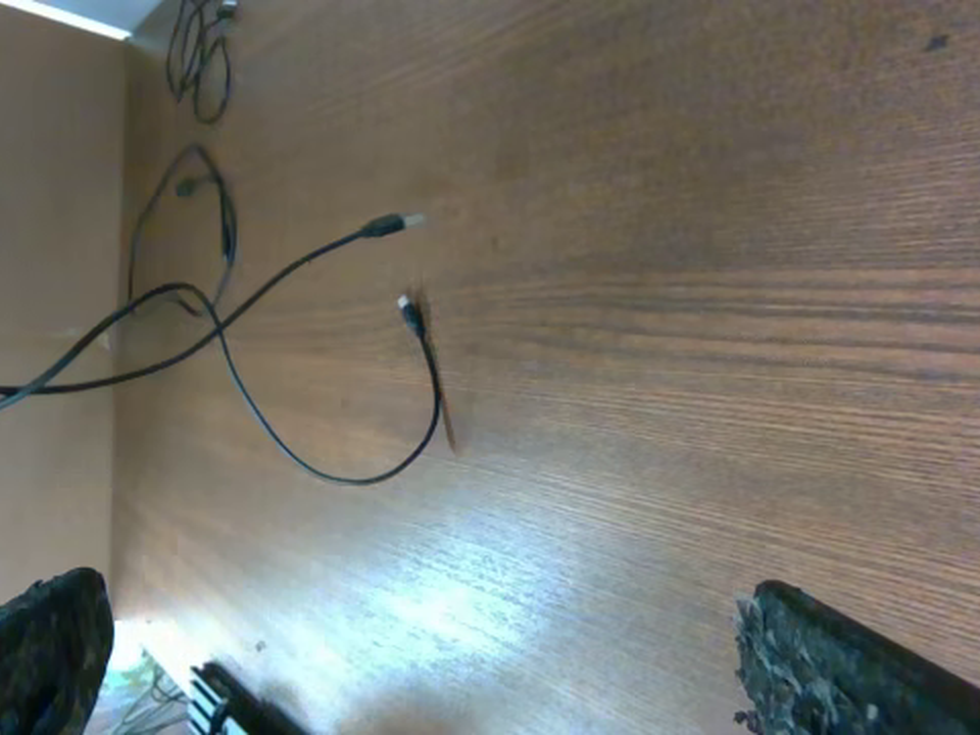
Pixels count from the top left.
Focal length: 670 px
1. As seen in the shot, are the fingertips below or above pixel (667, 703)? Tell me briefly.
In the shot, the fingertips are above pixel (667, 703).
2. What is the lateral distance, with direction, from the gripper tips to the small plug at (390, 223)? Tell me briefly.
It's 3.1 cm left.
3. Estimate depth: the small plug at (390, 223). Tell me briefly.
Maybe 44.6 cm.
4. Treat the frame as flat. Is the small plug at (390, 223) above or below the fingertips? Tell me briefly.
The small plug at (390, 223) appears above the fingertips in the frame.
